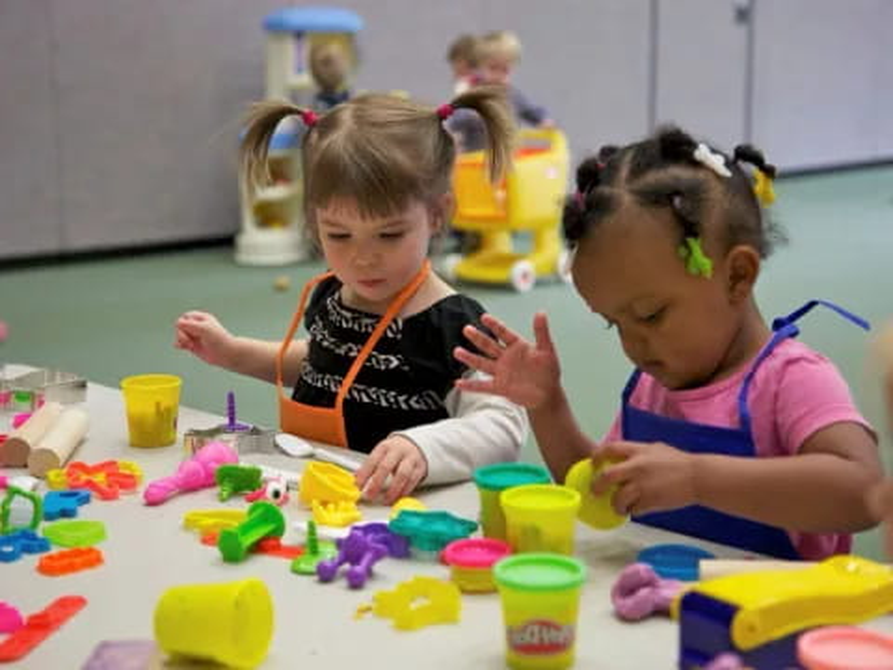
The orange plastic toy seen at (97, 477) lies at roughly 1.97 meters from the camera.
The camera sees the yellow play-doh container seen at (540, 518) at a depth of 1.68 meters.
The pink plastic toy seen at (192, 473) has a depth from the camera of 1.96 meters.
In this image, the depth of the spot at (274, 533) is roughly 1.79 meters.
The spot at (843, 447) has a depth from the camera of 1.78 meters.
